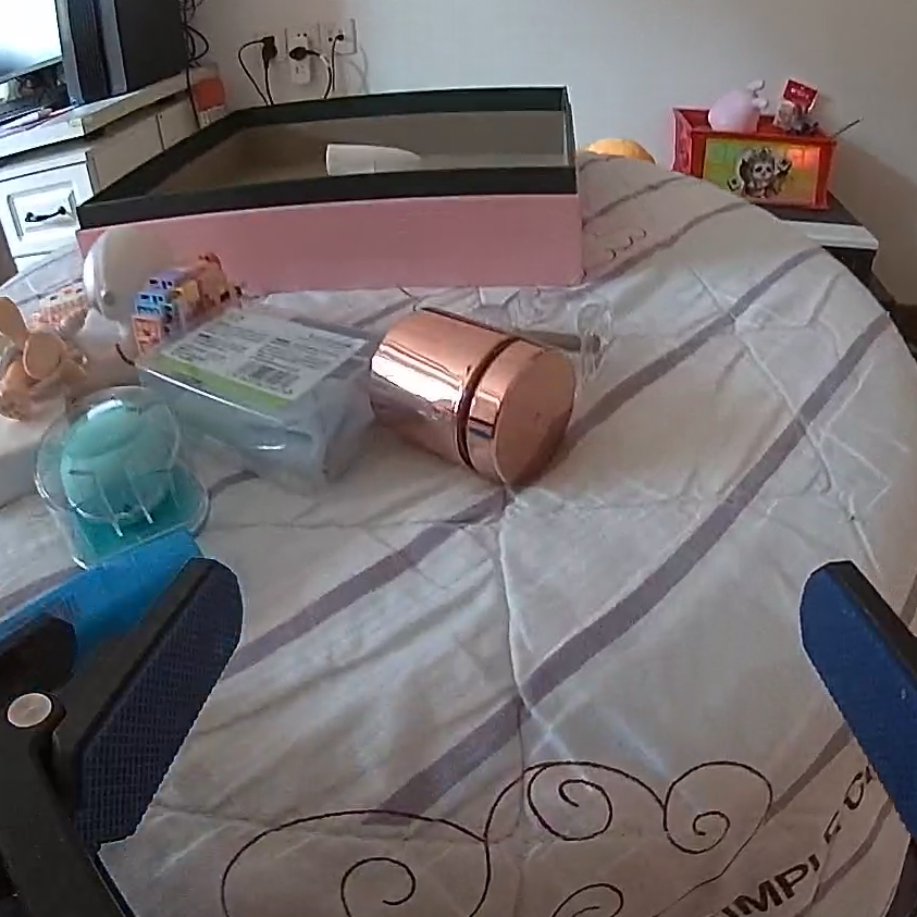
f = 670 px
Operator: Would shoving the red box at (x=785, y=170) rightward bring it closer to the middle of the picture?
Robot: No.
Operator: If you faced the camera, which of your ears, right or left, would be farther from the red box at (x=785, y=170)?
Robot: Right.
